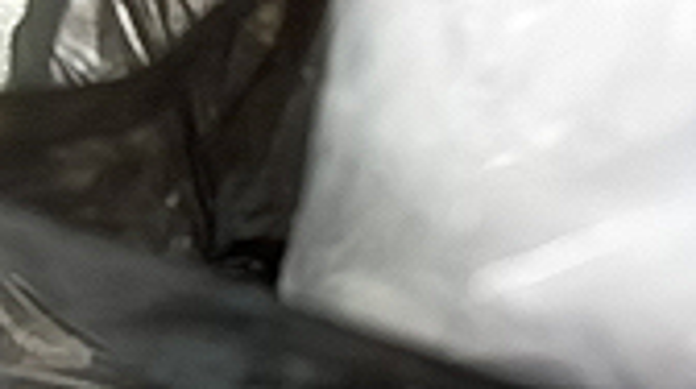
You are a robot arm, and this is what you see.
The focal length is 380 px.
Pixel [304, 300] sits 16.5 cm from the camera.
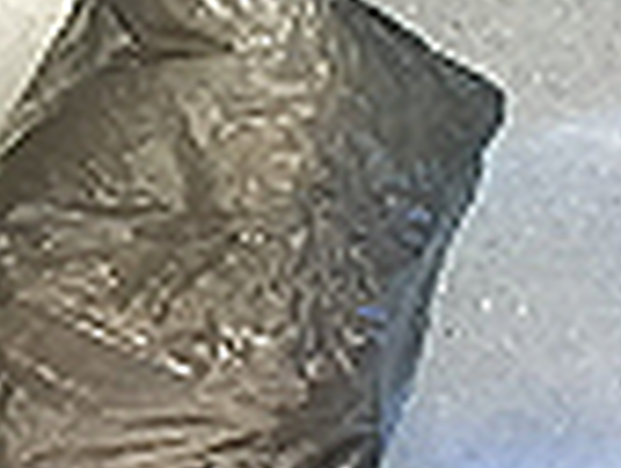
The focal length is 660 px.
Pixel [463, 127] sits 34.0 cm from the camera.
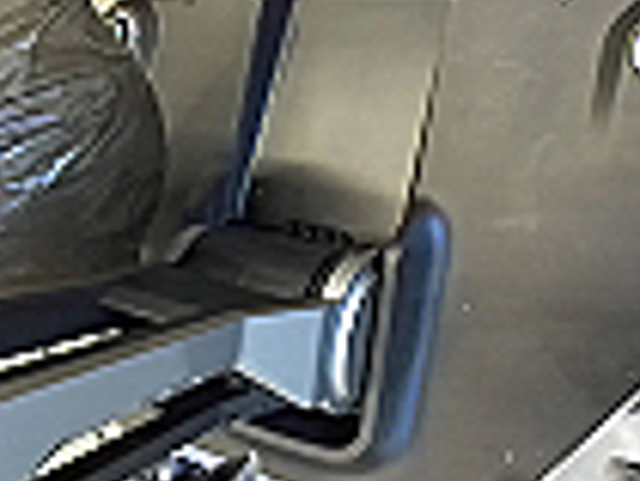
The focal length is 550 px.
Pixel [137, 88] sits 37.4 cm from the camera.
